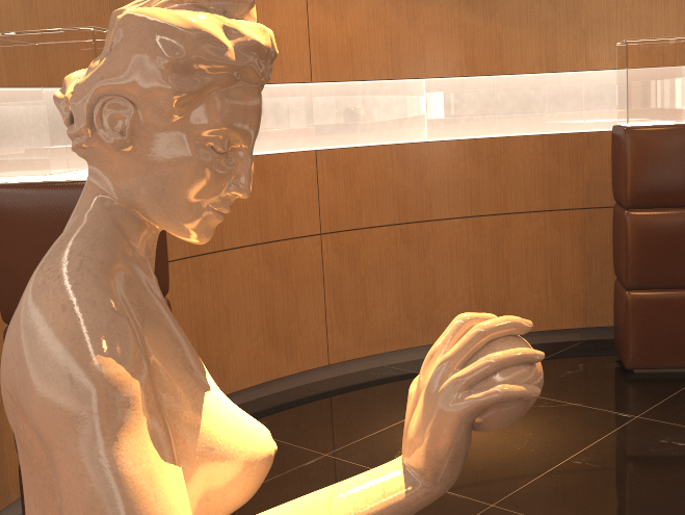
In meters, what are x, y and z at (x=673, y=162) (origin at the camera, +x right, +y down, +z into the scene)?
(1.92, -0.55, 5.29)

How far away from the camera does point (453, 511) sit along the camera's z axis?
387 centimetres

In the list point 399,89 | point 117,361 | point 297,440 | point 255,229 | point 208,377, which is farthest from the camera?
point 399,89

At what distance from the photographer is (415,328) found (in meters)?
6.08

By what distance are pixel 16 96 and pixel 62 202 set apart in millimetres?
389

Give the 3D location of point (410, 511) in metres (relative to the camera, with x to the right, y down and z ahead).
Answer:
(0.06, 0.23, 0.84)

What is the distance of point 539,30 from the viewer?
6.00 m

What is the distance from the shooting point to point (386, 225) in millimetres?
5908

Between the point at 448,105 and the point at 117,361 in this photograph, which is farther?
the point at 448,105

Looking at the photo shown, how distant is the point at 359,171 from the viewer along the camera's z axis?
5767 mm

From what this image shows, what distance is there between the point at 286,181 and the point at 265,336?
36.5 inches

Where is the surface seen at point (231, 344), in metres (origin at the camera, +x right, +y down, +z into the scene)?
(-0.64, 0.50, 5.32)

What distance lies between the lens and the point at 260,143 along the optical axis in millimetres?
5356

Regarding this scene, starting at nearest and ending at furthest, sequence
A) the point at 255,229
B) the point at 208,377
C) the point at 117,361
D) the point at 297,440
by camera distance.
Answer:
the point at 117,361
the point at 208,377
the point at 297,440
the point at 255,229

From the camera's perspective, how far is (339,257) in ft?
18.9

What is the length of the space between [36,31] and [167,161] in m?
2.39

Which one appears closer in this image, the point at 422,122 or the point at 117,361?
the point at 117,361

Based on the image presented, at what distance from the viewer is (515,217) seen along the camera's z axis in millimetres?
6171

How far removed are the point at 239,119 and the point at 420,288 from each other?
5170 mm

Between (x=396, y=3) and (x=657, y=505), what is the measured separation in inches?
134

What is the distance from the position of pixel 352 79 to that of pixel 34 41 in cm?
284

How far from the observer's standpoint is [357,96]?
5.71 m

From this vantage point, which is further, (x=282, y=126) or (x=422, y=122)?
(x=422, y=122)
